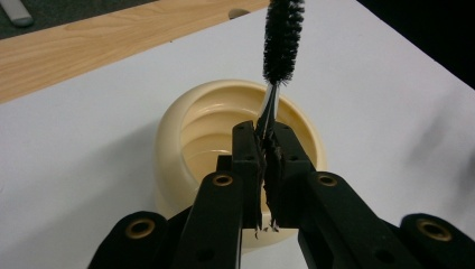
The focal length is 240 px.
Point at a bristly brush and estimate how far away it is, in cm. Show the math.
Pixel: (278, 57)
Opposite edges: (263, 68), (292, 71)
Span in pixels = √((292 − 263)² + (71 − 68)²) = 29 px
Actual span ≈ 1.1 cm
Depth = focal length × actual span / span in pixels = 240 × 1.1 / 29 = 9.1 cm
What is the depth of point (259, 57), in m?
0.320
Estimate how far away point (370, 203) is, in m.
0.253
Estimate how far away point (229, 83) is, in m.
0.150
